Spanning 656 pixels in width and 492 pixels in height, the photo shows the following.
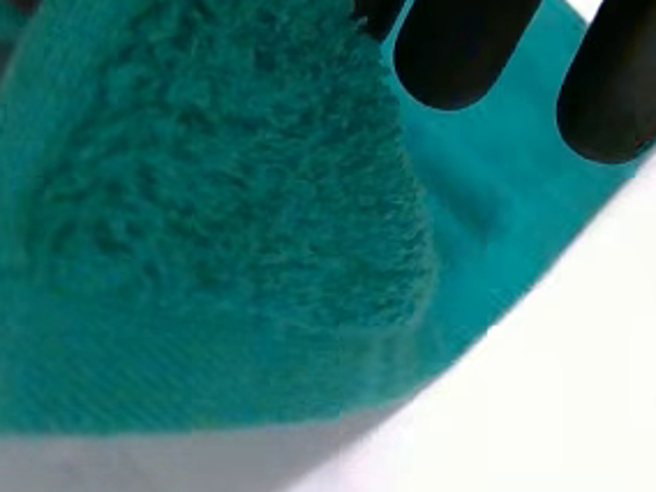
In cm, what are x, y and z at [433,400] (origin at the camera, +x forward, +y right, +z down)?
(20.5, 2.3, 3.3)

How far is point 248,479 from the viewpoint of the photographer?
16.5cm

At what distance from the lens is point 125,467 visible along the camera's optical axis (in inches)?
6.01

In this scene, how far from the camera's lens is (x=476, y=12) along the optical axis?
0.129 metres

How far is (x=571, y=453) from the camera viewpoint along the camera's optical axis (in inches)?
8.77

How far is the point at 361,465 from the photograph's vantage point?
0.183 m

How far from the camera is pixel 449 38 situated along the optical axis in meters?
0.131

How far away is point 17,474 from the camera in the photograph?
0.141 metres

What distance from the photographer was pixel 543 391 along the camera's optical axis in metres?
0.230

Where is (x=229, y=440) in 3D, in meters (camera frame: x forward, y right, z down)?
(0.167, -0.017, 0.034)

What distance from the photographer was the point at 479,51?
0.132m
